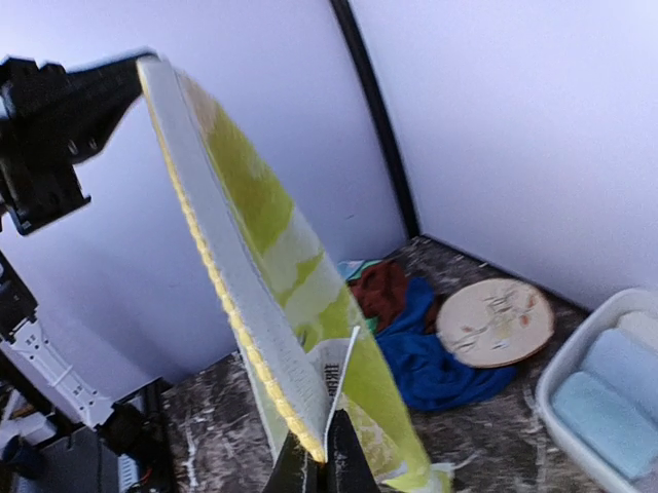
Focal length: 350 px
more remote of the surface at (516, 247) and the surface at (472, 29) = The surface at (516, 247).
more remote of the surface at (334, 142) and the surface at (87, 410) = The surface at (334, 142).
more remote of the surface at (213, 262) and the surface at (481, 181) = The surface at (481, 181).
